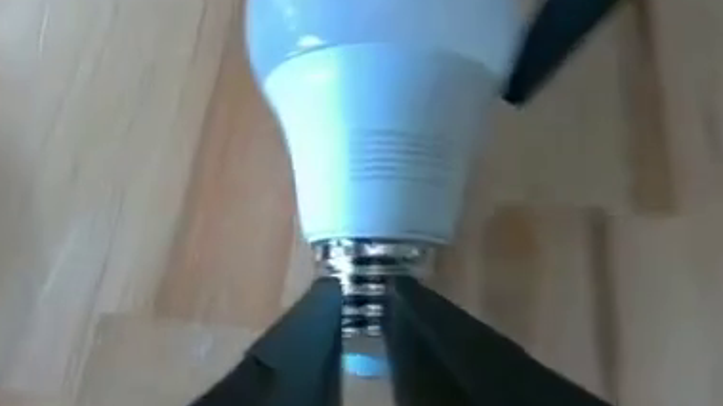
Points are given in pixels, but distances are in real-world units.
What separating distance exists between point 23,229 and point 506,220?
0.124 meters

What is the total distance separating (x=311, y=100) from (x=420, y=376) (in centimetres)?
5.7

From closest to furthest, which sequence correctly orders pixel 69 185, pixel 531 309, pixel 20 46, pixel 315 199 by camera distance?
pixel 315 199 < pixel 531 309 < pixel 69 185 < pixel 20 46

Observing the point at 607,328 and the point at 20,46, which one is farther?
the point at 20,46

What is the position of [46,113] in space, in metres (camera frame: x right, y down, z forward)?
(-0.093, -0.026, 0.174)

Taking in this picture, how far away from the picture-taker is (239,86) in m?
0.172

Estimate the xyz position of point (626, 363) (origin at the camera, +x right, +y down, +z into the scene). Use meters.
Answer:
(0.054, 0.033, 0.130)

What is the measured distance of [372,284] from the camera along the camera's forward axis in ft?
0.368

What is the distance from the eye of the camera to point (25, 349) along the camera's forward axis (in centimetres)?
14.2

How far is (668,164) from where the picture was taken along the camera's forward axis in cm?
14.9

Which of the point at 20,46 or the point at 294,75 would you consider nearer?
the point at 294,75

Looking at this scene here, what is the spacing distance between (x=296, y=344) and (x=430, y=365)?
1.7 centimetres

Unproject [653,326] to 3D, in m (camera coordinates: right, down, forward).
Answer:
(0.060, 0.026, 0.133)

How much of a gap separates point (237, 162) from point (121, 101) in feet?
0.142

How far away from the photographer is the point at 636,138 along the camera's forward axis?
0.501 feet

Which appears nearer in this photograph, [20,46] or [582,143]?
[582,143]

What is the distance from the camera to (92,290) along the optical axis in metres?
0.148

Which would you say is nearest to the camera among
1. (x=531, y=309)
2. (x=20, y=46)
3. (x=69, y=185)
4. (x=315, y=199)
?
(x=315, y=199)

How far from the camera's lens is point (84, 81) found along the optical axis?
0.178 meters

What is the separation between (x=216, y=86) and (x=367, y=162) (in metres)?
0.077

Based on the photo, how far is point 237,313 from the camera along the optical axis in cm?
14.2

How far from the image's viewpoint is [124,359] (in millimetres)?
139
